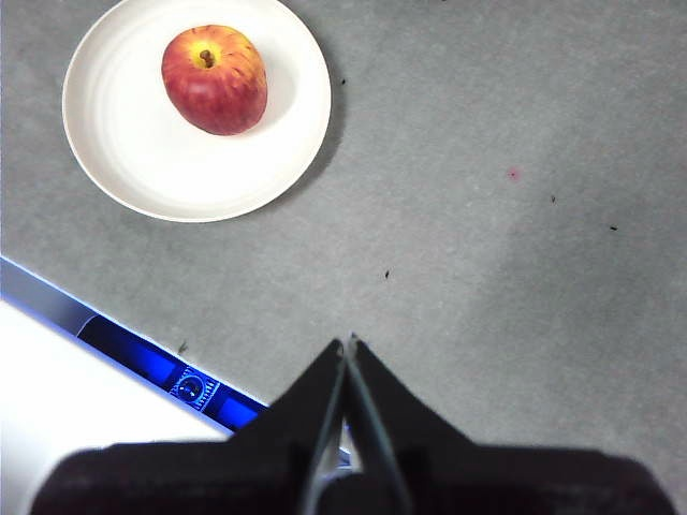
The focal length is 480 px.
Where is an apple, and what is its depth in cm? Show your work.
Position in the image: (213, 69)
Endpoints: (165, 89), (265, 72)
Apparent size = √((265 - 165)² + (89 - 72)²) = 101 px
True size ≈ 6.9 cm
Depth = focal length · true size / apparent size = 480 · 6.9 / 101 = 32.8 cm
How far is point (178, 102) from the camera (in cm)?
33.3
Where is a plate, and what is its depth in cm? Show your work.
Position in the image: (170, 171)
Endpoints: (62, 111), (329, 111)
Apparent size = 329 - 62 = 267 px
True size ≈ 19.9 cm
Depth = focal length · true size / apparent size = 480 · 19.9 / 267 = 35.8 cm
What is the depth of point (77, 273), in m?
0.364
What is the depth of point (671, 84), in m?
0.414
